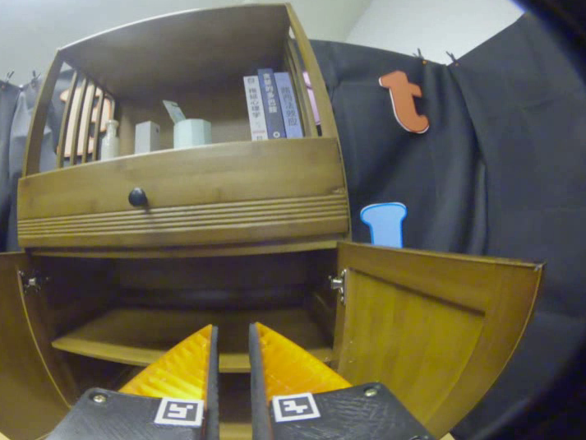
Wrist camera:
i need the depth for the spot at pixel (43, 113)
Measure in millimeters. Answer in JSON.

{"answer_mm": 298}

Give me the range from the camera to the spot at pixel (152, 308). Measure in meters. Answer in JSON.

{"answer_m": 0.55}

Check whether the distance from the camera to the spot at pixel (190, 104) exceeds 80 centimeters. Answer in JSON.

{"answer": false}

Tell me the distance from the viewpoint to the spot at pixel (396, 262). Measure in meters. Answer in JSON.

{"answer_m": 0.21}

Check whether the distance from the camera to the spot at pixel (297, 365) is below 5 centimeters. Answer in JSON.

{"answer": false}

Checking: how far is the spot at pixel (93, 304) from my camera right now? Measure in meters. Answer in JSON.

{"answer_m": 0.44}

